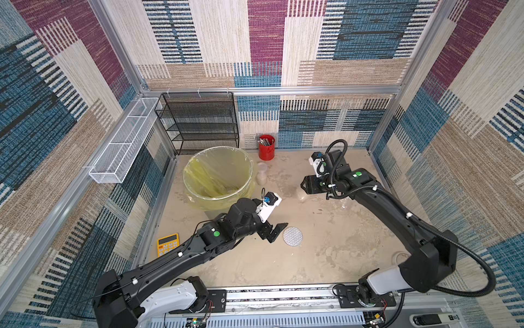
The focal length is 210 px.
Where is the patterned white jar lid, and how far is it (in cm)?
(292, 236), 89.3 cm
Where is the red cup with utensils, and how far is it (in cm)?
(266, 142), 105.8 cm
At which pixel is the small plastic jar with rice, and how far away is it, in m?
(261, 176), 1.041 m
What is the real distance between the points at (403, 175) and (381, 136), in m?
0.277
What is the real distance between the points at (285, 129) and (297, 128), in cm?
6.8
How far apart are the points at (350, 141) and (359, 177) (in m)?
0.746
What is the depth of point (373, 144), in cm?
122.2
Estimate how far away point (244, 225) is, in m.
0.565
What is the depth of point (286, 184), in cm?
109.1
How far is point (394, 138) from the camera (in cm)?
105.8
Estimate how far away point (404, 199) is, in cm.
99.7
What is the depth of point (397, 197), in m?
1.044
